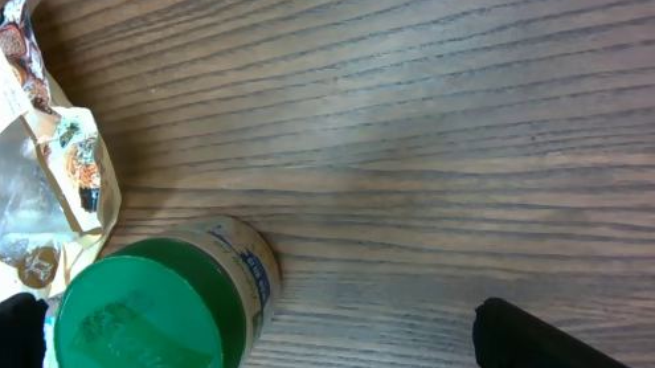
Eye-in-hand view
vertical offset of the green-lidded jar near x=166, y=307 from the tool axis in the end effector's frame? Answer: Down by 33 mm
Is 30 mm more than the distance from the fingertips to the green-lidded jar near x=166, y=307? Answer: Nope
